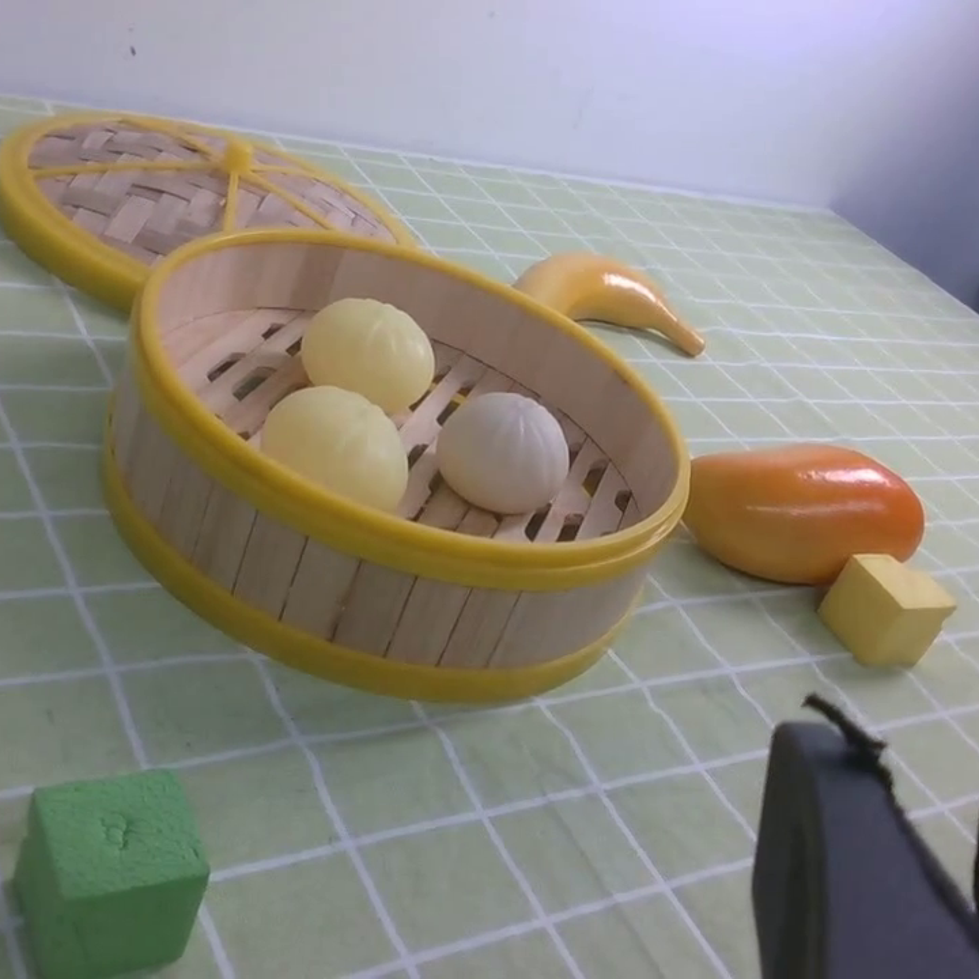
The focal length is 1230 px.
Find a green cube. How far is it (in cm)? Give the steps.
Location: (109, 865)
Endpoints: (17, 892), (206, 860)
Apparent size = √((206 − 17)² + (892 − 860)²) = 192 px
Physical size ≈ 4.7 cm
Distance from the camera = focal length × physical size / apparent size = 1230 × 4.7 / 192 = 30.1 cm
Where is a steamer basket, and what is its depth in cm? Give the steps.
Location: (435, 603)
Endpoints: (131, 370), (645, 572)
Apparent size = √((645 − 131)² + (572 − 370)²) = 552 px
Physical size ≈ 18.8 cm
Distance from the camera = focal length × physical size / apparent size = 1230 × 18.8 / 552 = 41.9 cm
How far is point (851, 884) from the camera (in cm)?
8.9
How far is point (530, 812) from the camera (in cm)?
39.1
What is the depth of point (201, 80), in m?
0.75
